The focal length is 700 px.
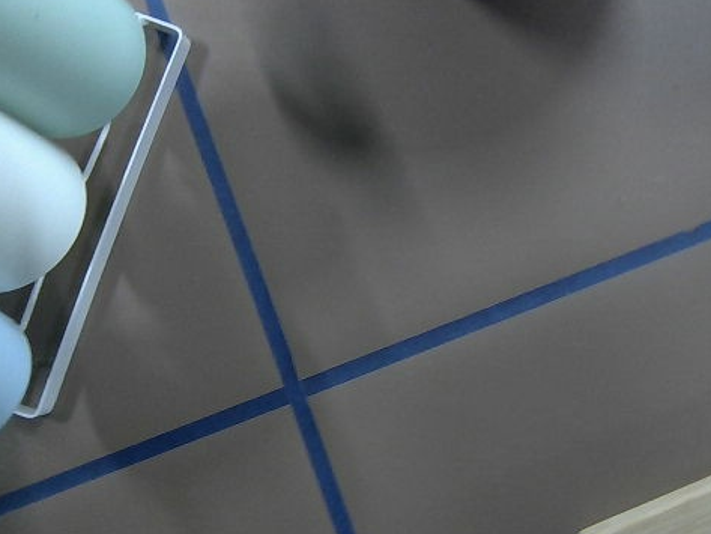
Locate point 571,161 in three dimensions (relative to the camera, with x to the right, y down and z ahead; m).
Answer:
(0.122, -0.060, 0.388)

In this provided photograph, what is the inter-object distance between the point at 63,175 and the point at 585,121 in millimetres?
271

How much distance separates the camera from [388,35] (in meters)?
0.404

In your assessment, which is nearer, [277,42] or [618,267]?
[618,267]

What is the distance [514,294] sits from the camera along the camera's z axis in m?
0.385

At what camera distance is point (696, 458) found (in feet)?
1.207

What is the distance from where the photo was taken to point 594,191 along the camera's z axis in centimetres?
38.6

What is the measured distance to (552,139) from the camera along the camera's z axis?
390 millimetres

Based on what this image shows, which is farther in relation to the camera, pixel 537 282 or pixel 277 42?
pixel 277 42

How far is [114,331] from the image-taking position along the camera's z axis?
1.330ft

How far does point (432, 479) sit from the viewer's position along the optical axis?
38.1 centimetres

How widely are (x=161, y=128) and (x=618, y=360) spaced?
290mm

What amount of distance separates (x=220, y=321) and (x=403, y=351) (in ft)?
0.343

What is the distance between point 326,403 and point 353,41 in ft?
0.681

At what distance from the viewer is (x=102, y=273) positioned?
0.409 meters

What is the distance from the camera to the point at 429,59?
400 millimetres

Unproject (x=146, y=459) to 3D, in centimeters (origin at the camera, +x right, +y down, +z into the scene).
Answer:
(-11.5, 10.7, 39.8)

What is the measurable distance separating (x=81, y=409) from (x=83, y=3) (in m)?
0.222

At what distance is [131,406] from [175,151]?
0.481ft

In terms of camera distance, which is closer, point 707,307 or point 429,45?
point 707,307

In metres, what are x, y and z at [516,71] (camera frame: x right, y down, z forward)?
(0.092, -0.112, 0.395)
